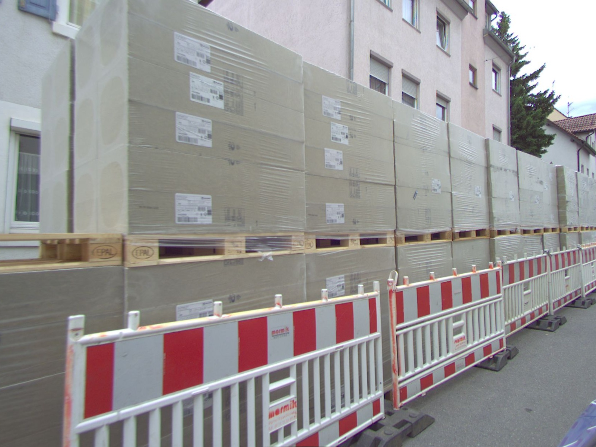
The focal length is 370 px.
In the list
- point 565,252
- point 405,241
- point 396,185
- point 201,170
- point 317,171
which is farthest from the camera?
point 565,252

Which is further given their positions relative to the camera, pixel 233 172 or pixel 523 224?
pixel 523 224

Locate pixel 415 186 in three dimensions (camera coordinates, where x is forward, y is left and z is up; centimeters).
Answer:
(368, -118, 36)

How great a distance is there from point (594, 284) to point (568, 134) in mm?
25110

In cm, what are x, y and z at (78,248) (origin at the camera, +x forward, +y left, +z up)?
(168, 98, -11)

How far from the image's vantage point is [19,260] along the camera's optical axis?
182 cm

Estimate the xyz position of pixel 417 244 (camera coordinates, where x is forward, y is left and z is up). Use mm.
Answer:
(3676, -1197, -200)

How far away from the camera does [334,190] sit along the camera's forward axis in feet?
9.38

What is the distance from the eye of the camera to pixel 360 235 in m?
3.06

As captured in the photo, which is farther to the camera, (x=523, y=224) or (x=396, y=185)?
(x=523, y=224)

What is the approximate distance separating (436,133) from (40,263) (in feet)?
12.1

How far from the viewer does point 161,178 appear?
184 cm

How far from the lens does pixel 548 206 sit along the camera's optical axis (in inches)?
272

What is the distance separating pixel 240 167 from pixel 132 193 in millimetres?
650

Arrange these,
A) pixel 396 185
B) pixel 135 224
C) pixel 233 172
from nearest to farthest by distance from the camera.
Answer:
pixel 135 224 < pixel 233 172 < pixel 396 185

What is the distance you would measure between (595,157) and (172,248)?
125 ft

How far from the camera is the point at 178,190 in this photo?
193 centimetres

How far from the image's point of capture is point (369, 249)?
3106mm

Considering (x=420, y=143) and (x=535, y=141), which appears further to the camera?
(x=535, y=141)

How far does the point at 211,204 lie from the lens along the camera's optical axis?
2.01m

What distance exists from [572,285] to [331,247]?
5884 millimetres

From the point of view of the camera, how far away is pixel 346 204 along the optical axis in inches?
116

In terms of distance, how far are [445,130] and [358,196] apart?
5.88 ft
